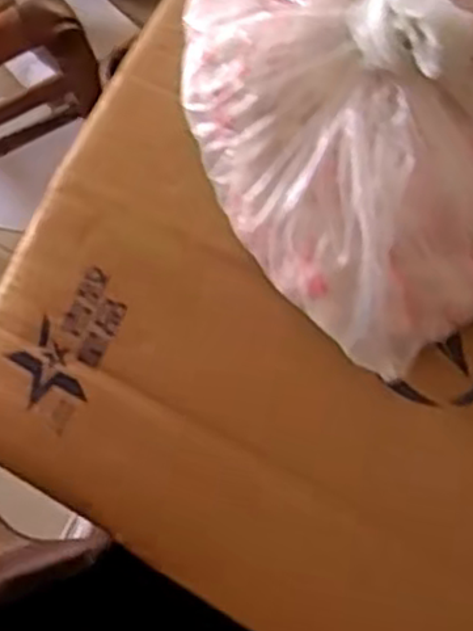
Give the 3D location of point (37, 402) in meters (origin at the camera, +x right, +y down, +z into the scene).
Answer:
(-0.100, 0.043, 0.430)

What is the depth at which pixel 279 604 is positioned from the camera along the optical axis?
409mm

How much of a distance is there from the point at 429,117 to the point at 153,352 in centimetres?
17.5

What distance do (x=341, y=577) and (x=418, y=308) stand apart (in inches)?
5.12

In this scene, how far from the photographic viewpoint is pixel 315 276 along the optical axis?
381 millimetres

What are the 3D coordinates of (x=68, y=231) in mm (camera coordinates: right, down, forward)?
(-87, -43, 430)

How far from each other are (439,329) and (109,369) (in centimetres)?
16.2

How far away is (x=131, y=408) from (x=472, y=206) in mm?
191

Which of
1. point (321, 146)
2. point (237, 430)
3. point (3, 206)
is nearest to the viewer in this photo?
point (321, 146)

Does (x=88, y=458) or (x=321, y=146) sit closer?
(x=321, y=146)

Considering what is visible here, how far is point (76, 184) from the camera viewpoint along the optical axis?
428 millimetres

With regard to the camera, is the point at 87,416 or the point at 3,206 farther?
the point at 3,206

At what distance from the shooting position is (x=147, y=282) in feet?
1.389

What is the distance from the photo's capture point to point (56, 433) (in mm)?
428

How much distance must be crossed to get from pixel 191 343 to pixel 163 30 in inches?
6.69

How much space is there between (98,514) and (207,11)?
0.250 meters

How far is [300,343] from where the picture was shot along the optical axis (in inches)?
16.18

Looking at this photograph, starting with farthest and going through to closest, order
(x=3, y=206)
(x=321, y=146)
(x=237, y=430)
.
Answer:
(x=3, y=206), (x=237, y=430), (x=321, y=146)

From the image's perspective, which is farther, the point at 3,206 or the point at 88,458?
the point at 3,206

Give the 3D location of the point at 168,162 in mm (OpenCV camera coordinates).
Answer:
(-35, -79, 425)

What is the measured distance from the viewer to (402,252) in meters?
0.365

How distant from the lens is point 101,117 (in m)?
0.437

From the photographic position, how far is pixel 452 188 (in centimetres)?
36.4
